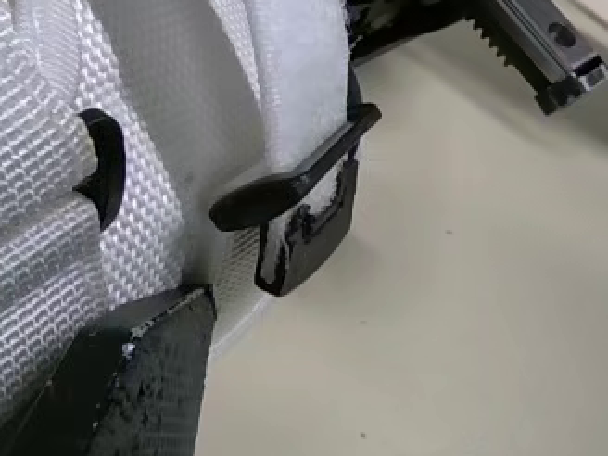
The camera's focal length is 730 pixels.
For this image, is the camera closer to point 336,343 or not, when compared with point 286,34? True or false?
False

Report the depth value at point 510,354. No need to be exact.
About 180 mm

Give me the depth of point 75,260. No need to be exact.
About 81 mm

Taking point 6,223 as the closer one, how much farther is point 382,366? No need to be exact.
About 91 mm

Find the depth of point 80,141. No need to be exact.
About 81 mm

